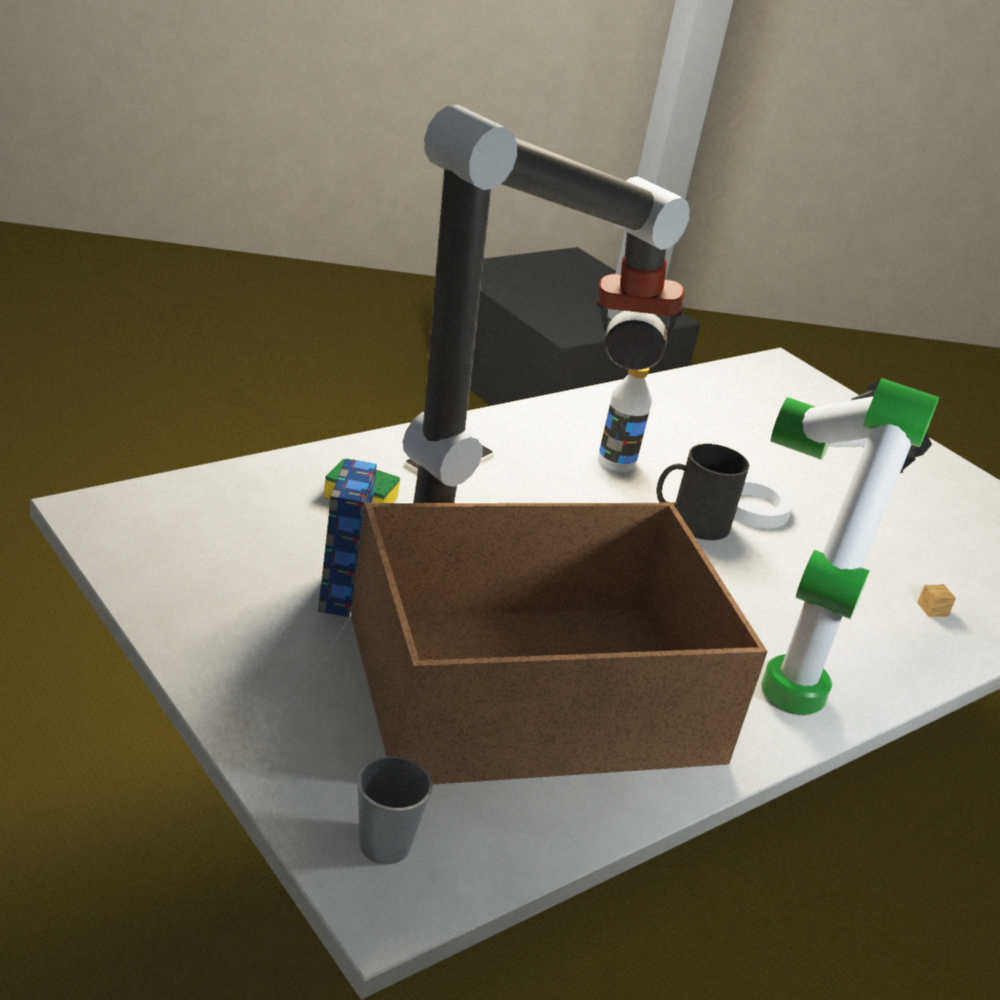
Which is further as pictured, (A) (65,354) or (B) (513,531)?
(A) (65,354)

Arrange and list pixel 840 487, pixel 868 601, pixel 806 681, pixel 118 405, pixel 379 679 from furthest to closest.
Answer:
pixel 118 405, pixel 840 487, pixel 868 601, pixel 806 681, pixel 379 679

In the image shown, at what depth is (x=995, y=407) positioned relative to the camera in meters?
4.290

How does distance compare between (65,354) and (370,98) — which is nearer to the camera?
(65,354)

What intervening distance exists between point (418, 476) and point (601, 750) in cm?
43.3

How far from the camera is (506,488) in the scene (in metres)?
1.978

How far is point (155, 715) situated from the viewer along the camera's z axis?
2.468 metres

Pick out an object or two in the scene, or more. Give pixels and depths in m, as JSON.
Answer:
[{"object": "box", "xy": [345, 535], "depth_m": 1.588}, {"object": "can", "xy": [636, 340], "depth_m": 1.822}]

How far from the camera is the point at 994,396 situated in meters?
4.365

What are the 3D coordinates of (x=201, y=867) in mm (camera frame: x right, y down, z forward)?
(-497, 612, 2184)

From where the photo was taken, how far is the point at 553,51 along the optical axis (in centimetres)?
409.1

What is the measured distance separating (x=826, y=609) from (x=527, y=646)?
0.370 metres

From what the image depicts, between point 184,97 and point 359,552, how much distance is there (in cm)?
294.3

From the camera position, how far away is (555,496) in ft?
6.501

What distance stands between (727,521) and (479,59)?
260.1 centimetres

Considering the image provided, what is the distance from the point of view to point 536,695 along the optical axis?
139.3 cm

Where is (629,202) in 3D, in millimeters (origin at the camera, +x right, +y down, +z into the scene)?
(161, -369, 1629)

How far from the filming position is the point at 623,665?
1401 mm
